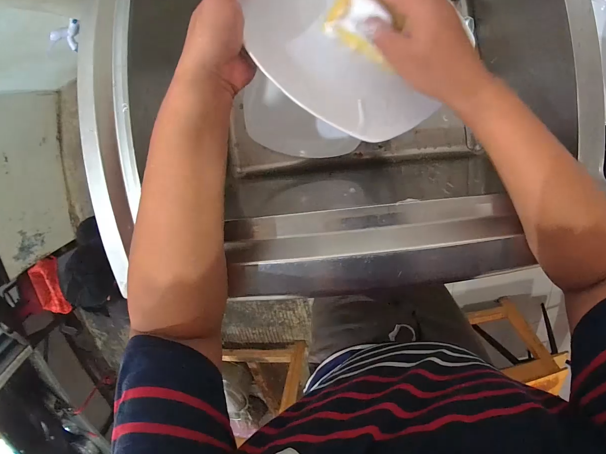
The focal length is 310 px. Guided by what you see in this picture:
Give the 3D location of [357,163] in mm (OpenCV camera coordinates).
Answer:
(97, -114, 540)

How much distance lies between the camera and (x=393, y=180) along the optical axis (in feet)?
1.77

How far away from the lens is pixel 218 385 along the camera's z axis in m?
0.26

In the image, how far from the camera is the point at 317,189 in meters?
0.56

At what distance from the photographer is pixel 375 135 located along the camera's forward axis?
0.24 m

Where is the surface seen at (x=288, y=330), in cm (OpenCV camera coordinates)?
(-9.1, 53.4, 153.5)

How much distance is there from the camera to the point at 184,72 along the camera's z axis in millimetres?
191

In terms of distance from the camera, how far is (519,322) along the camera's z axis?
3.538ft

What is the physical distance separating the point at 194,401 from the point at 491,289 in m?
1.36

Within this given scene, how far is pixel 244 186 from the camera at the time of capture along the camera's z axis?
1.905 ft

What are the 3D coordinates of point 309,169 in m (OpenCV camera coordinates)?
(0.011, -0.104, 0.552)

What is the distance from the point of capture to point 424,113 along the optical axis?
255 millimetres

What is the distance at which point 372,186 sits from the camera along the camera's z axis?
1.784 ft

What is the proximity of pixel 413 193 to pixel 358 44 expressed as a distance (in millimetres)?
350
